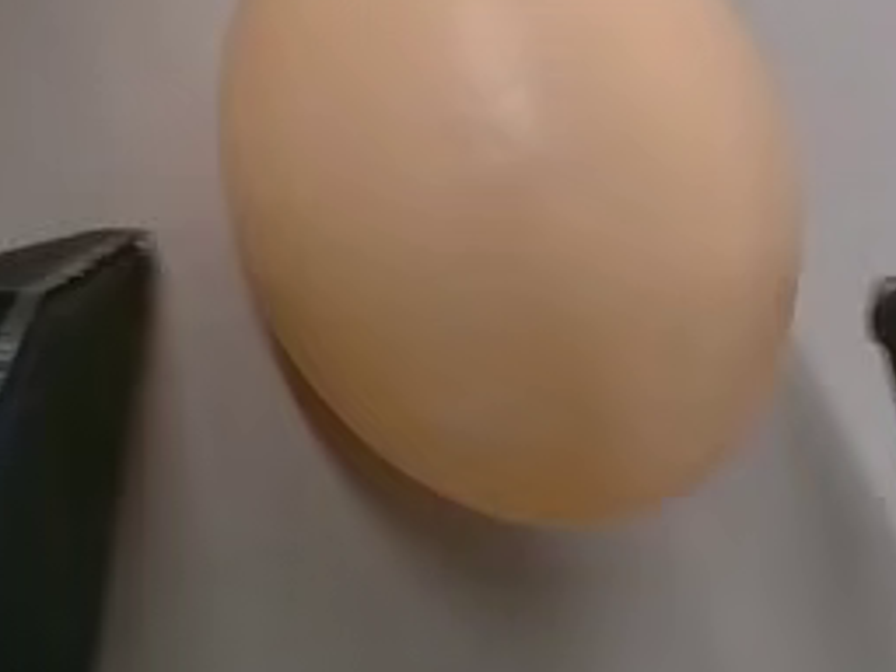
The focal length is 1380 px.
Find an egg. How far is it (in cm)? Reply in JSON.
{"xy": [512, 148], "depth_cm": 9.0}
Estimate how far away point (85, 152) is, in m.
0.107
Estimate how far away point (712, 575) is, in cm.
12.0
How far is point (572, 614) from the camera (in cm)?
11.4
